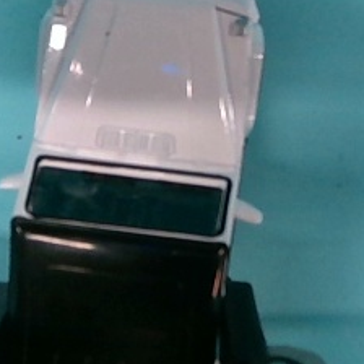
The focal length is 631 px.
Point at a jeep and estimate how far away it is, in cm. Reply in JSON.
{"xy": [132, 187], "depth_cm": 12.8}
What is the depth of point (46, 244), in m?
0.12
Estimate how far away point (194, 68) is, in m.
0.14
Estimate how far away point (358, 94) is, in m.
0.18
